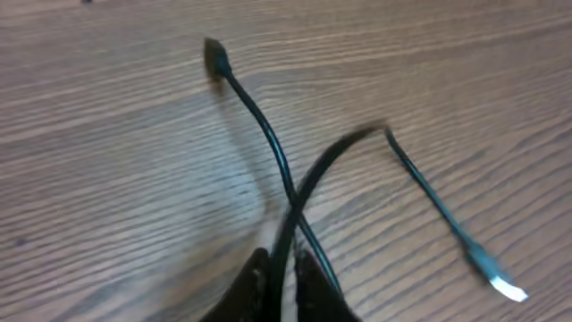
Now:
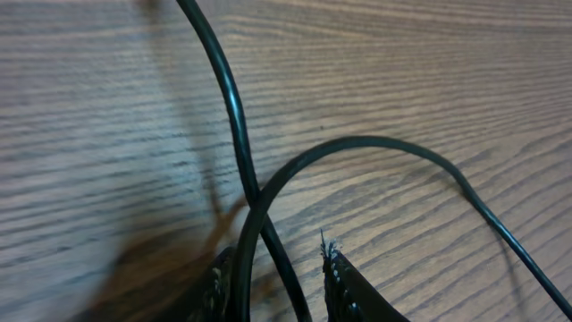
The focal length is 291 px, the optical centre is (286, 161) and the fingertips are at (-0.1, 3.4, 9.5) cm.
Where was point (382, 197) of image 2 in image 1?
[389, 199]
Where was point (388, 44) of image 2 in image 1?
[384, 80]
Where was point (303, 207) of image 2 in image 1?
[328, 212]
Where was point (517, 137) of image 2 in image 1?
[511, 135]
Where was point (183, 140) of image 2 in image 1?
[243, 177]
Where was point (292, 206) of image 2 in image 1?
[320, 212]
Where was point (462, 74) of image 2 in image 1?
[453, 91]
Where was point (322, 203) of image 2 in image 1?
[342, 208]
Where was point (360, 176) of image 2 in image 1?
[370, 186]
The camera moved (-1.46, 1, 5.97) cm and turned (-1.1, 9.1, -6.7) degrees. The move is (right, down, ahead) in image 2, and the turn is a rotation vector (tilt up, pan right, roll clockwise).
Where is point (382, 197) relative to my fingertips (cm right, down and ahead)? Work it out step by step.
Same point in image 1: (389, 199)
Lens distortion: small
Without the rotation = (389, 199) rotated by (1.1, -9.1, 6.7) degrees = (335, 201)
Disparity in x = 335 - 382 = -47 px
Pixels from centre = 335 - 286 = 49 px
Depth = (focal length · move right - pixels from centre · move ahead) / disparity = (291 · (-1.46) - 49 · 5.97) / (-47) = (-424.86 - 292.53) / (-47) = -717.39 / (-47) = 15.3 cm
Right of the camera = (x - centre x) · depth / focal length = (382 - 286) · 15.3 / 291 = 5.0 cm
Down from the camera = (y - centre y) · depth / focal length = (197 - 161) · 15.3 / 291 = 1.9 cm
Offset = (right, down, depth) - fingertips = (5.0, 1.9, 15.3) - (-0.1, 3.4, 9.5) = (5.1, -1.5, 5.8) cm
Between the fingers? no
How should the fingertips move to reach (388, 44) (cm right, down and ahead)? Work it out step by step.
Same point in image 1: (384, 80)
Lens distortion: small
Without the rotation = (384, 80) rotated by (1.1, -9.1, 6.7) degrees = (344, 86)
Disparity in x = 344 - 388 = -44 px
Pixels from centre = 344 - 286 = 58 px
Depth = (focal length · move right - pixels from centre · move ahead) / disparity = (291 · (-1.46) - 58 · 5.97) / (-44) = (-424.86 - 346.26) / (-44) = -771.12 / (-44) = 17.5 cm
Right of the camera = (x - centre x) · depth / focal length = (388 - 286) · 17.5 / 291 = 6.1 cm
Down from the camera = (y - centre y) · depth / focal length = (44 - 161) · 17.5 / 291 = -7.0 cm
Offset = (right, down, depth) - fingertips = (6.1, -7.0, 17.5) - (-0.1, 3.4, 9.5) = (6.2, -10.4, 8.0) cm
Between the fingers? no
